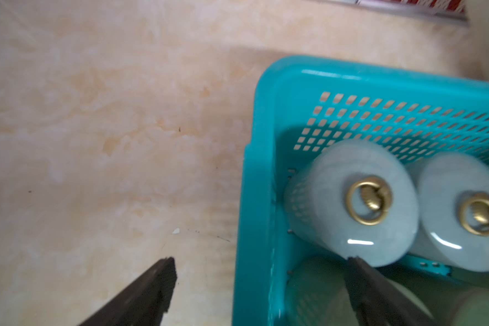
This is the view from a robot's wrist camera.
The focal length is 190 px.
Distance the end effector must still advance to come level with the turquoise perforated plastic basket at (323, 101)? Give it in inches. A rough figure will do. Looks like 4in.
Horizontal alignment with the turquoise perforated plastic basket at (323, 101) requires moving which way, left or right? Right, as far as I can tell.
